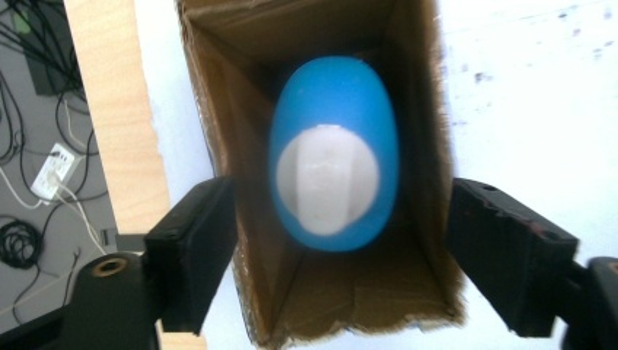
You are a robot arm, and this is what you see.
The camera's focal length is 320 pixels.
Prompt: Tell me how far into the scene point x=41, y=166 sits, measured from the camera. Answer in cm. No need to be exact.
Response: 112 centimetres

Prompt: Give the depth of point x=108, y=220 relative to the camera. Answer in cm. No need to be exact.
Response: 113 centimetres

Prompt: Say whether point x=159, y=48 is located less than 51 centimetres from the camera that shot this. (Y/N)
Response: Y

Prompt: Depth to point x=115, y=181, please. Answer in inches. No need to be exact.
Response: 14 inches

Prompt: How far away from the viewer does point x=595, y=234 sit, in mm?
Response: 255 millimetres

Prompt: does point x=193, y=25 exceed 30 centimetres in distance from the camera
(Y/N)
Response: N

